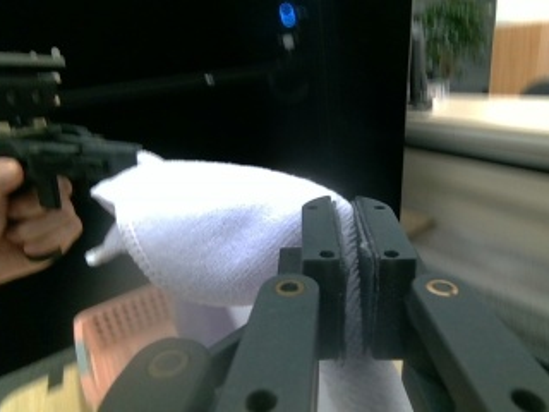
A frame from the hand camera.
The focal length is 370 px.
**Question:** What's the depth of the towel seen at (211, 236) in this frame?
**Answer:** 13.8 cm

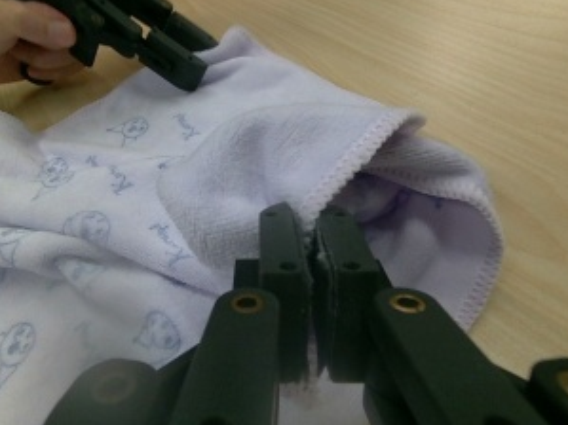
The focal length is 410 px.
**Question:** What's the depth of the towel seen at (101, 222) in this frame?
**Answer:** 17.4 cm

